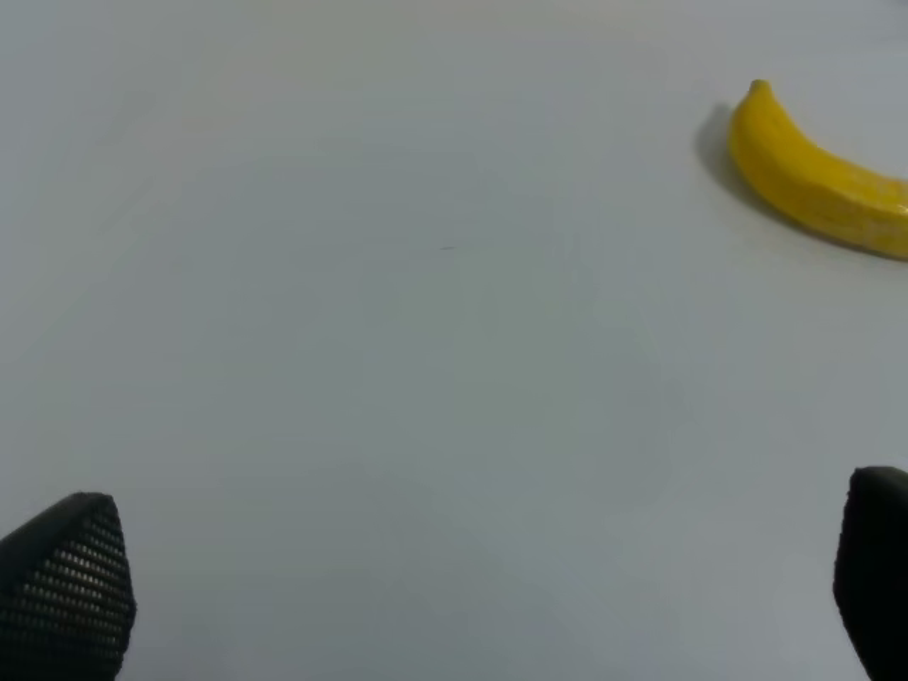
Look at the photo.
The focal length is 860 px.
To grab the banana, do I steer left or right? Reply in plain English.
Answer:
Hmm, right.
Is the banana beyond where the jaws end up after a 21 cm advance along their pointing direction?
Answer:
yes
